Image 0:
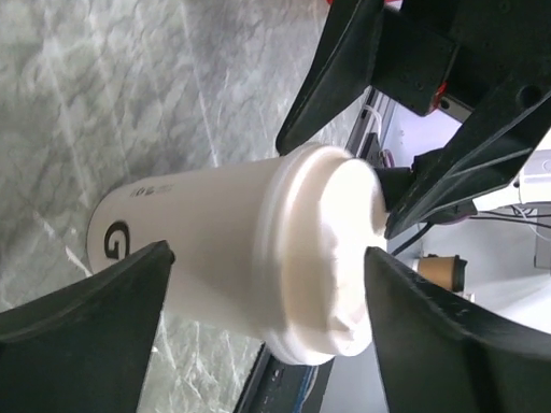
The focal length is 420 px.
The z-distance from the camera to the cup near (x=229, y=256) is 0.150 m.
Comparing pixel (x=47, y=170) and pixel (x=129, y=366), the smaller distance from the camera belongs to pixel (x=129, y=366).
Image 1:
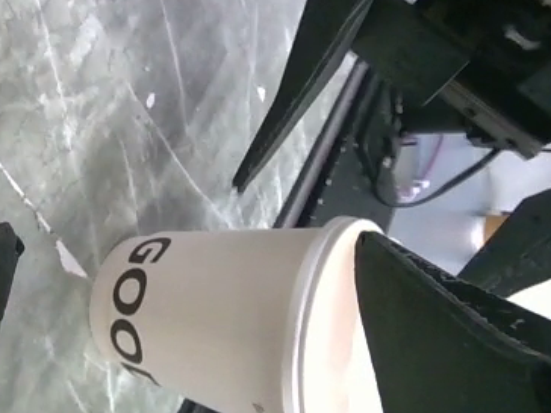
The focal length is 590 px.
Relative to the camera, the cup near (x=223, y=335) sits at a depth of 0.207 m.
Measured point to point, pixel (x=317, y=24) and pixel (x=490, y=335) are 0.134 m apart.
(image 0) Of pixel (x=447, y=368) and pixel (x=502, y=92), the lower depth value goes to pixel (x=447, y=368).
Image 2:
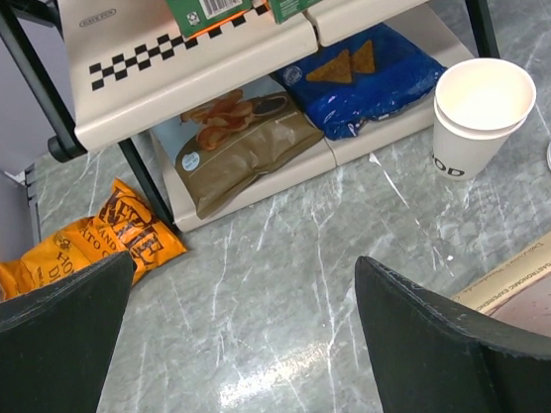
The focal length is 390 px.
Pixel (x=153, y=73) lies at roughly 0.356 m from the camera.
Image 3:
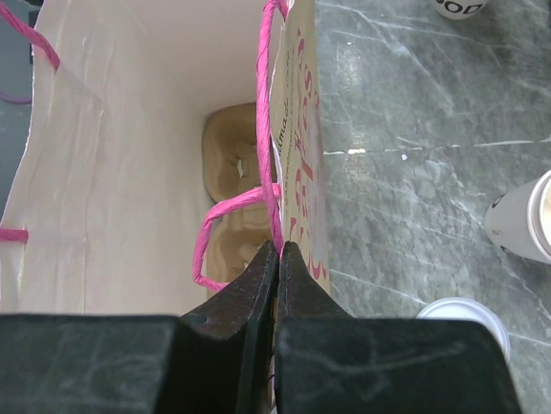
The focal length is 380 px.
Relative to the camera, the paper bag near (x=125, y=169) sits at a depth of 0.257 m.
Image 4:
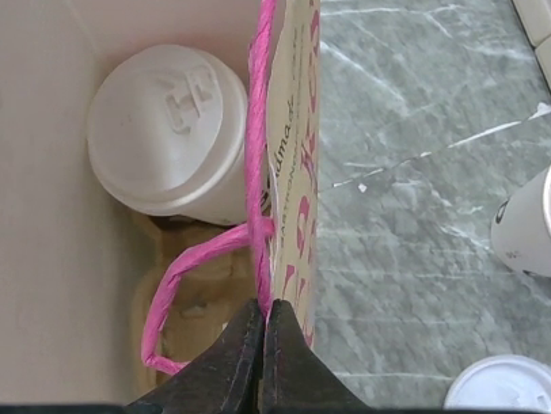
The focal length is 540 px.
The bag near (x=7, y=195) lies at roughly 0.209 m from the camera.
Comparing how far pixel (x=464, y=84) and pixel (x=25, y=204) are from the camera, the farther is pixel (x=464, y=84).
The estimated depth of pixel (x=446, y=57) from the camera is 0.433 m.
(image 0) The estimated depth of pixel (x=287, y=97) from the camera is 0.395 m.
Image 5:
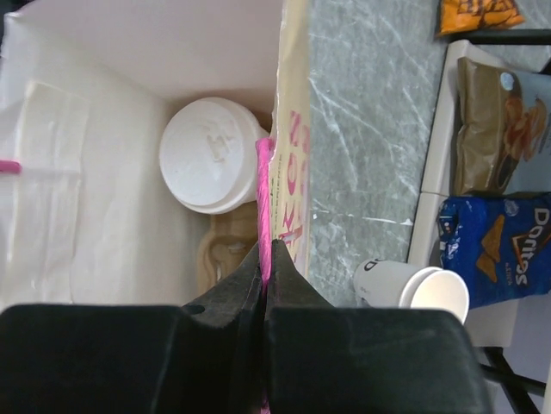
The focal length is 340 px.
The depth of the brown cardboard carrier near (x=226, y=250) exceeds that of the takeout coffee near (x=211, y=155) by 0.092 m.
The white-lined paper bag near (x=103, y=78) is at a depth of 0.208 m.
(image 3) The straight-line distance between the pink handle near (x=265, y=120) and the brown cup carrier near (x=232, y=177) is 0.256 m.
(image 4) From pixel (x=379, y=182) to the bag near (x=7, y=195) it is 0.273 m.
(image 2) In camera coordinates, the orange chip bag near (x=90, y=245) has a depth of 0.505 m.
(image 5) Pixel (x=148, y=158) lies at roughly 0.249 m from the camera.
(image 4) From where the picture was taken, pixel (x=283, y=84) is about 0.146 m away.
